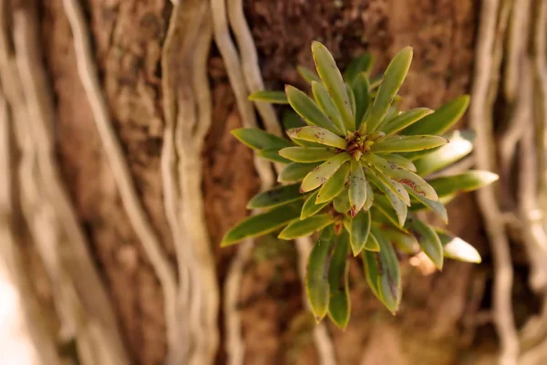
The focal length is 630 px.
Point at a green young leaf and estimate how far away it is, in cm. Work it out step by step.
Location: (339, 284)
Edges: (339, 328), (342, 232)
Span in the image = √((342 - 339)² + (328 - 232)²) = 96 px
Real span ≈ 4.3 cm
Depth = focal length × real span / span in the image = 630 × 4.3 / 96 = 28.2 cm
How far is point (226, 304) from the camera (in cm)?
34.0
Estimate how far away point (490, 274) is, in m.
0.356
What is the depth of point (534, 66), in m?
0.322
